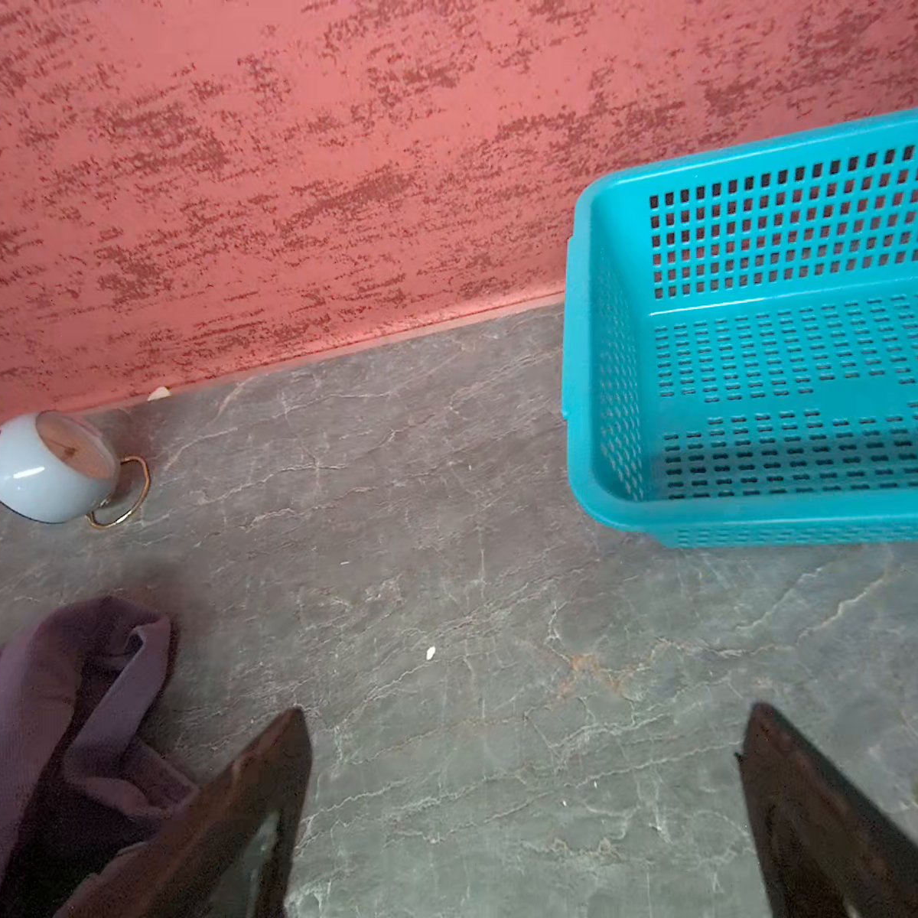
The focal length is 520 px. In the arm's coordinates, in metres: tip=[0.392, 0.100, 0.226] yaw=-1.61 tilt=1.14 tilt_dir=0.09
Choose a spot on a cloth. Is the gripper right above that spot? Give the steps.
Cloth: pixel (9, 743)
Where the gripper would land: (634, 818)
Offset right in the picture ≈ -0.339 m
Offset up in the picture ≈ 0.038 m
Picture right, in the arm's axes = (cos(yaw), sin(yaw)) = (cos(-1.61), sin(-1.61)) = (-0.039, -0.999)
Picture up, in the arm's axes = (-sin(yaw), cos(yaw)) = (0.999, -0.039)
Move = offset right · picture right + offset up · picture up = -0.339 · (-0.039, -0.999) + 0.038 · (0.999, -0.039) = (0.051, 0.337) m
Goal = tip + move = (0.392, 0.100) + (0.051, 0.337) = (0.443, 0.437) m
Distance to move = √(0.051² + 0.337²) = 0.341 m
Lined up (within 0.02 m)? 0.341 ≥ 0.02, so no
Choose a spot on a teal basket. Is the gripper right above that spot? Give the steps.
Teal basket: pixel (917, 323)
Where the gripper would land: (634, 818)
Offset right in the picture ≈ 0.236 m
Offset up in the picture ≈ 0.262 m
Picture right, in the arm's axes = (cos(yaw), sin(yaw)) = (cos(-1.61), sin(-1.61)) = (-0.039, -0.999)
Picture up, in the arm's axes = (-sin(yaw), cos(yaw)) = (0.999, -0.039)
Move = offset right · picture right + offset up · picture up = 0.236 · (-0.039, -0.999) + 0.262 · (0.999, -0.039) = (0.253, -0.246) m
Goal = tip + move = (0.392, 0.100) + (0.253, -0.246) = (0.645, -0.146) m
Distance to move = √(0.253² + (-0.246)²) = 0.353 m
Lined up (within 0.02 m)? 0.353 ≥ 0.02, so no
